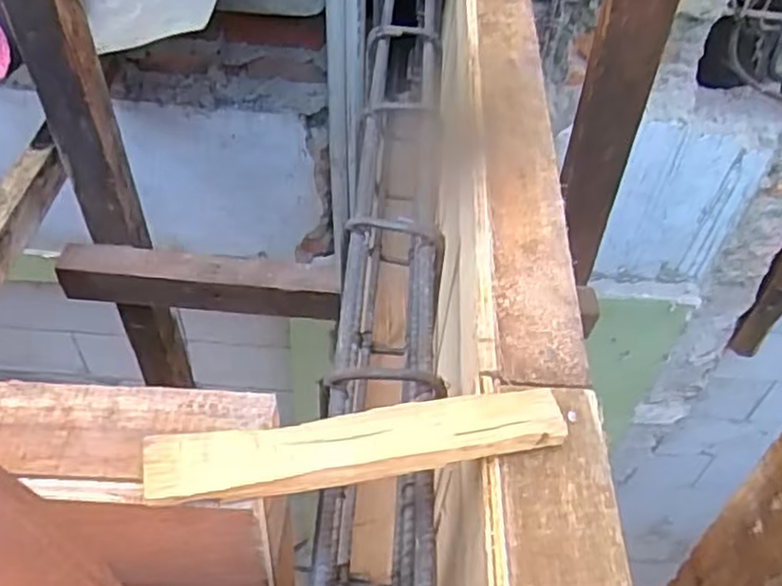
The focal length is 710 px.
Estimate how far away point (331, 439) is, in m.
0.345
